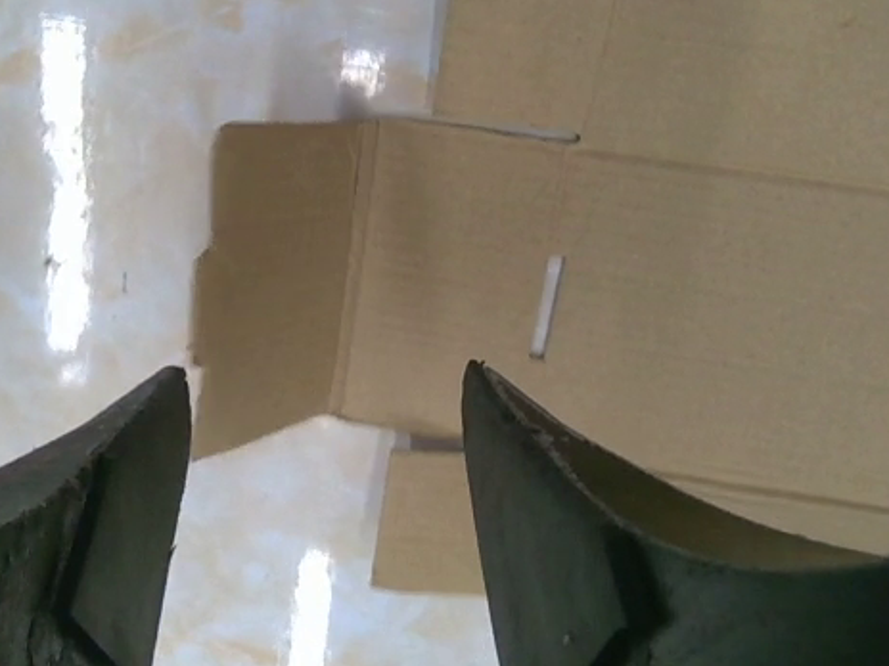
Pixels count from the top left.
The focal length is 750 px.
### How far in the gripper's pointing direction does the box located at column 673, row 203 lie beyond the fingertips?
roughly 5.9 cm

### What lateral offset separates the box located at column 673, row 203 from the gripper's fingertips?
right: 8.8 cm

